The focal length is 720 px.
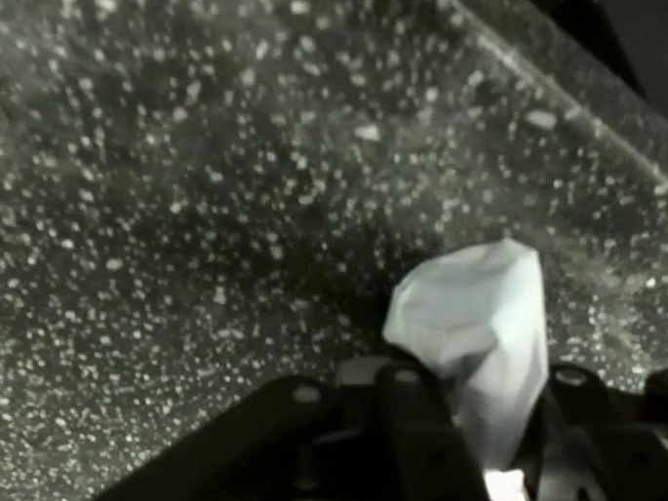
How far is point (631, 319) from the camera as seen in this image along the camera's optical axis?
6.73 inches

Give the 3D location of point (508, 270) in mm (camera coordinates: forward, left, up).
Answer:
(141, -34, -4)

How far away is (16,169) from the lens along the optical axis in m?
0.151

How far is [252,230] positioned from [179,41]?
4.6cm

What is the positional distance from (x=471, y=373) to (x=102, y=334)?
102mm

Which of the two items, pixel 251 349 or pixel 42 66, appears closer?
pixel 42 66

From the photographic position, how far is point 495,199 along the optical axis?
0.492ft

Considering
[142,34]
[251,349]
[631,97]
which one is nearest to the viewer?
[142,34]

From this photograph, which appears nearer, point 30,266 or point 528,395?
point 528,395

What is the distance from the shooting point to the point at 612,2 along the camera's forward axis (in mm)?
306

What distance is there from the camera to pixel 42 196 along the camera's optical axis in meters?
0.156

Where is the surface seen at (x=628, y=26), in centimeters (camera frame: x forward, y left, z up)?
(29.7, -12.0, 9.1)

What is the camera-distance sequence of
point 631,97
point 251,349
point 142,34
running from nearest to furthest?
point 142,34
point 631,97
point 251,349

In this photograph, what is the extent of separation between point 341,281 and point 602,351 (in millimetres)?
67

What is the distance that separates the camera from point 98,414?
0.698 feet

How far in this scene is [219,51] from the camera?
130mm

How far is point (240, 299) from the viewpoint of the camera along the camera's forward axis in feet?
0.574

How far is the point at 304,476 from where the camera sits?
116 millimetres

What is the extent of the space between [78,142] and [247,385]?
84 mm

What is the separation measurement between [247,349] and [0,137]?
0.262 ft

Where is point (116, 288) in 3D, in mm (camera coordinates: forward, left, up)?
(175, 54, -9)

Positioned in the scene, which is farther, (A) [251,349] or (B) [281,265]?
(A) [251,349]

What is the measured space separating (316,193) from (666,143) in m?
0.076
